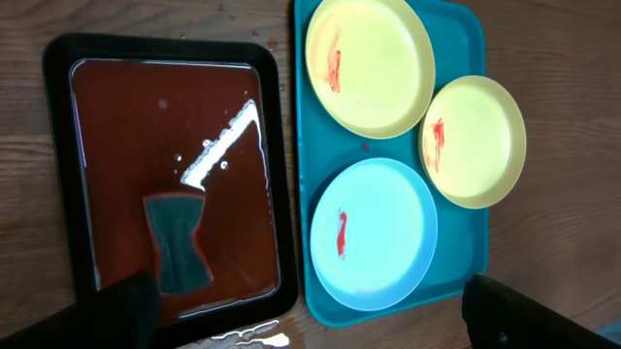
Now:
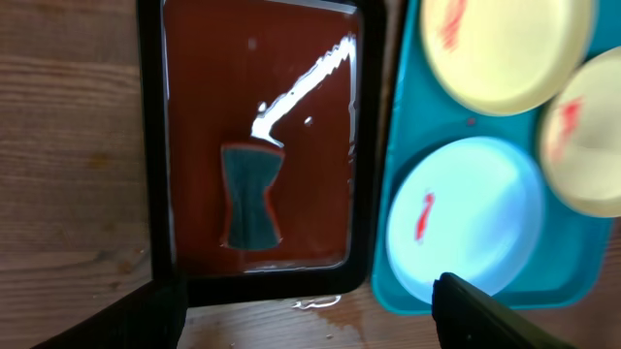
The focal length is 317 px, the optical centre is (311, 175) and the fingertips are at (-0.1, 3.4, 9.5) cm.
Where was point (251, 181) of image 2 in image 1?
[176, 225]
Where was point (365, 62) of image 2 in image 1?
[265, 109]
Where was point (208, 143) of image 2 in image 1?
[129, 197]
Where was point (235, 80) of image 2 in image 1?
[150, 137]
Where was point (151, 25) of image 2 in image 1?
[61, 95]
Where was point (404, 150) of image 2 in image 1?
[313, 179]
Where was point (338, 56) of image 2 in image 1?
[242, 106]
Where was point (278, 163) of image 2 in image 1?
[201, 205]
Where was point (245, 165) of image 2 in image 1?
[168, 212]
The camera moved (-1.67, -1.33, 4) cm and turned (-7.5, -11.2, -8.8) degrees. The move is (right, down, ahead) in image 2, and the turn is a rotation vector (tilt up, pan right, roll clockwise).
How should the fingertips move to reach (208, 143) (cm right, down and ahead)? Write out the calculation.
Same point in image 1: (129, 197)
Lens distortion: small
Corrected for the turn = (129, 197) rotated by (7.5, 11.2, 8.8) degrees = (205, 134)
Parallax in y = 134 − 143 = -9 px, too small to triangulate
Depth ≈ 27.7 cm
Right of the camera = (x − centre x) × depth ÷ focal length = (208 − 311) × 27.7 ÷ 317 = -9.0 cm
Down from the camera = (y − centre y) × depth ÷ focal length = (143 − 175) × 27.7 ÷ 317 = -2.8 cm
From the fingertips = (right, down, depth) − fingertips = (-9.0, -2.8, 27.7) − (-0.1, 3.4, 9.5) = (-8.9, -6.2, 18.2) cm
Between the fingers? no
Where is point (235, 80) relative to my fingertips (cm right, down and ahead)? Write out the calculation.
Same point in image 1: (150, 137)
Lens distortion: small
Corrected for the turn = (150, 137) rotated by (7.5, 11.2, 8.8) degrees = (229, 80)
Parallax in x = 229 − 235 = -6 px, too small to triangulate
Depth ≈ 27.1 cm
Right of the camera = (x − centre x) × depth ÷ focal length = (235 − 311) × 27.1 ÷ 317 = -6.5 cm
Down from the camera = (y − centre y) × depth ÷ focal length = (80 − 175) × 27.1 ÷ 317 = -8.1 cm
From the fingertips = (right, down, depth) − fingertips = (-6.5, -8.1, 27.1) − (-0.1, 3.4, 9.5) = (-6.4, -11.5, 17.6) cm
Between the fingers? no
